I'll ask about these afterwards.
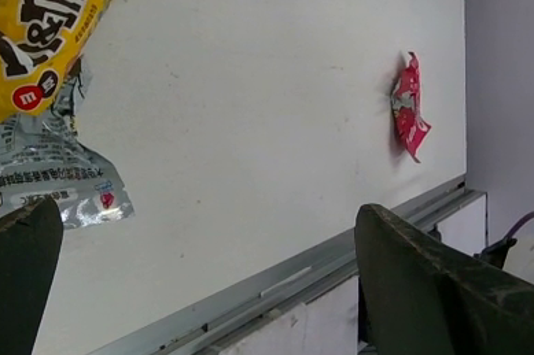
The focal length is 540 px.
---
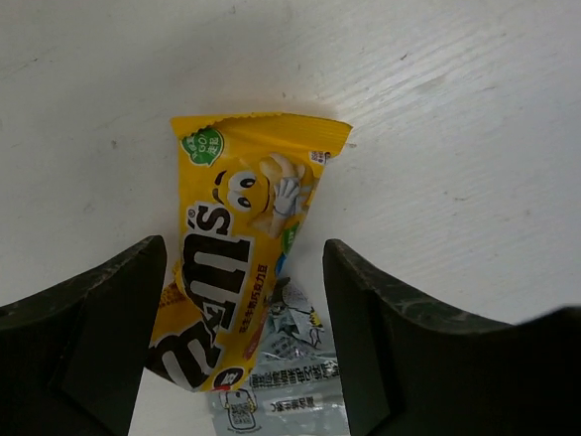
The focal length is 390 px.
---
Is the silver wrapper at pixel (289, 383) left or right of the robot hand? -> right
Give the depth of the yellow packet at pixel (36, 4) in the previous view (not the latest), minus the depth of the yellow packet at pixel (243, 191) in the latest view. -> 10.1 cm
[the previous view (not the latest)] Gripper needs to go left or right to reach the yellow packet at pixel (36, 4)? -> left
